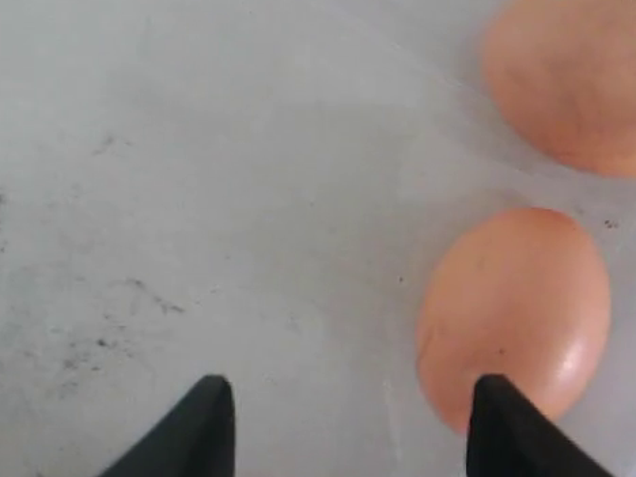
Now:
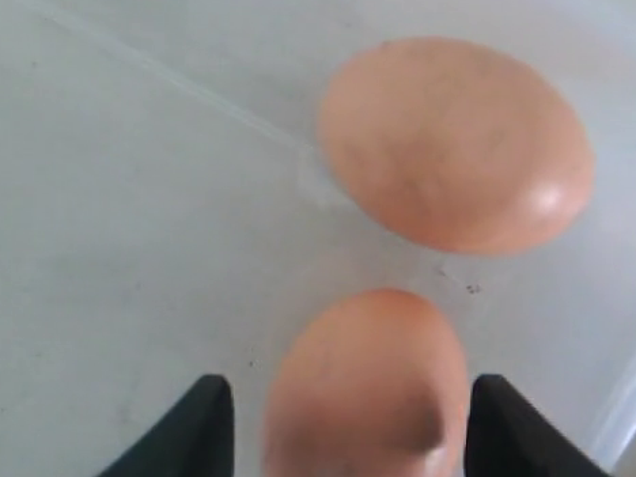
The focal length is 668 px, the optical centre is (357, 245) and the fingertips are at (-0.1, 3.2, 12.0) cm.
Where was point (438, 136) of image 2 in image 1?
[595, 54]
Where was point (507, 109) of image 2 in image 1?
out of view
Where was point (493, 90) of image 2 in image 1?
out of view
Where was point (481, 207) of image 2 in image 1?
[631, 124]
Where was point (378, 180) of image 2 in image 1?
[536, 96]
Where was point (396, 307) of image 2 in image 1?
[541, 224]
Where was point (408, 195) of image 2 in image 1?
[562, 110]
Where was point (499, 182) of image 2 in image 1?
out of view
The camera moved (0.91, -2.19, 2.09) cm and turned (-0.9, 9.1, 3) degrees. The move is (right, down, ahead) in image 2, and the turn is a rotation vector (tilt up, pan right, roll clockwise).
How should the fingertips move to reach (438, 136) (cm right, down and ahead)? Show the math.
Same point in image 1: (595, 54)
Lens distortion: small
With the camera's turn undone = (595, 54) rotated by (0.9, -9.1, -3) degrees = (472, 42)
Parallax in y = 42 - 136 = -94 px
Pixels from centre = 42 - 245 = -203 px
Depth = (focal length * move down - pixels from centre * move ahead) / parallax = (668 * (-2.19) - (-203) * 2.09) / (-94) = (-1462.92 - (-424.27)) / (-94) = -1038.65 / (-94) = 11.0 cm
Right of the camera = (x - centre x) * depth / focal length = (438 - 357) * 11.0 / 668 = 1.3 cm
Down from the camera = (y - centre y) * depth / focal length = (136 - 245) * 11.0 / 668 = -1.8 cm
Offset = (right, down, depth) - fingertips = (1.3, -1.8, 11.0) - (-0.1, 3.2, 12.0) = (1.4, -5.0, -1.0) cm
If I closed now, would that point be between the fingertips? no
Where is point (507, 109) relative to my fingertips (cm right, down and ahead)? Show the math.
Same point in image 1: out of view, so can't triangulate
Depth ~ 11.7 cm
Right of the camera = (x - centre x) * depth / focal length = (507 - 357) * 11.7 / 668 = 2.6 cm
Down from the camera = (y - centre y) * depth / focal length = (109 - 245) * 11.7 / 668 = -2.4 cm
Offset = (right, down, depth) - fingertips = (2.6, -2.4, 11.7) - (-0.1, 3.2, 12.0) = (2.7, -5.6, -0.3) cm
If I closed now, would that point be between the fingertips? no
